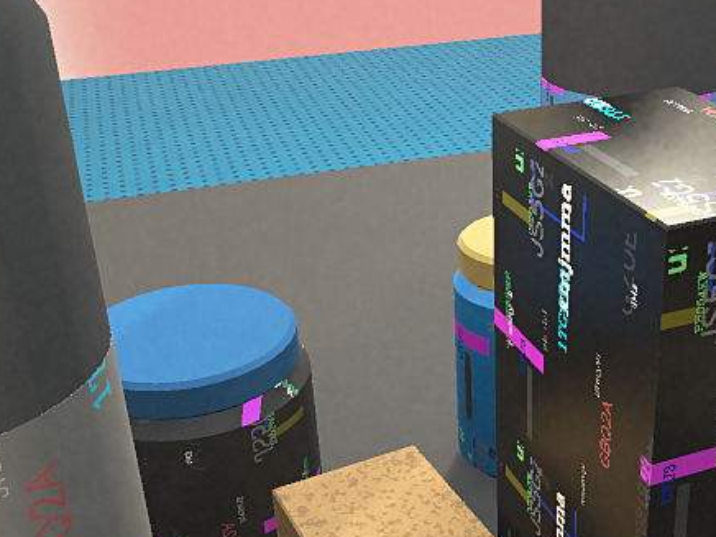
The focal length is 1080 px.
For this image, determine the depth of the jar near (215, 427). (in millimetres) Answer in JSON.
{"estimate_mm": 380}
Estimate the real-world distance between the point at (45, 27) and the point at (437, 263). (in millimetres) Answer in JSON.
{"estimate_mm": 454}
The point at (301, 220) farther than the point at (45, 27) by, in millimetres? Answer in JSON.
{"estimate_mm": 515}
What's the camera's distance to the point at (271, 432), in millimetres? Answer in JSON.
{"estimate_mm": 391}
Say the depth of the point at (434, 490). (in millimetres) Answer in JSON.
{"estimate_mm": 364}
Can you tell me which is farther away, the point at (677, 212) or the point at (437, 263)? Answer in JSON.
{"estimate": "point at (437, 263)"}
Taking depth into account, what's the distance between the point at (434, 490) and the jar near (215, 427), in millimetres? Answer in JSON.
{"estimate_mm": 79}
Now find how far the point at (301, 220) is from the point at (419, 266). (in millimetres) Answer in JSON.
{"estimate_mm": 117}
